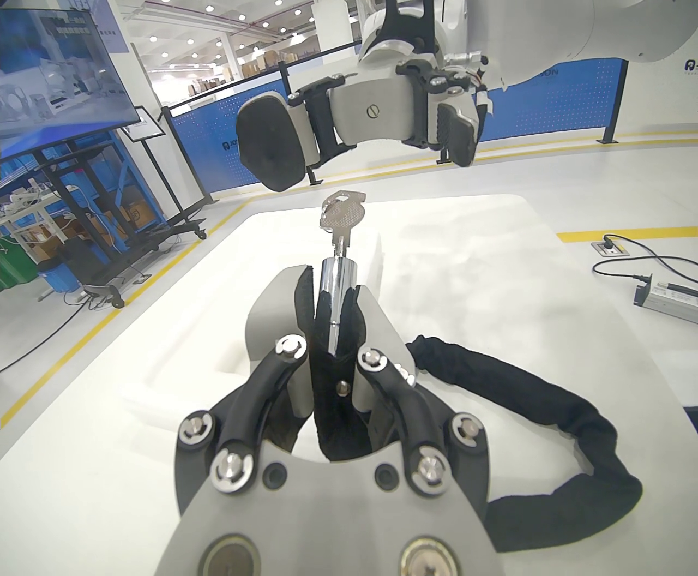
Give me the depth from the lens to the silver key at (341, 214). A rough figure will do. Roughly 12 centimeters from the viewpoint.
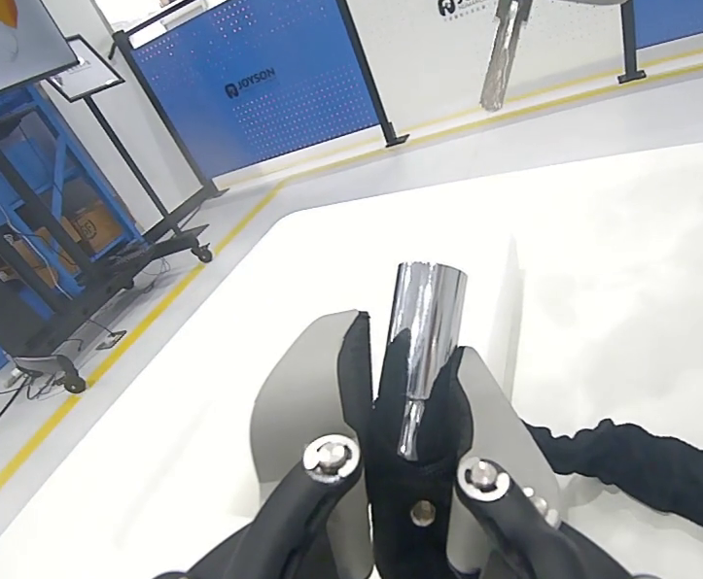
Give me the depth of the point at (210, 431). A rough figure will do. Roughly 29 centimeters from the viewpoint.
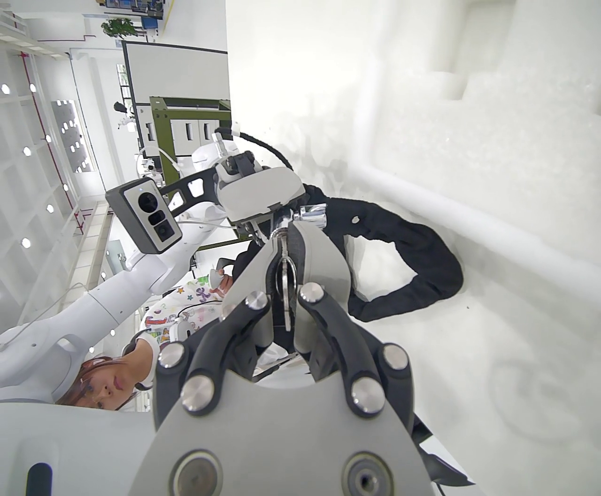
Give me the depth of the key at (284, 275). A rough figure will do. Roughly 12 centimeters from the viewpoint.
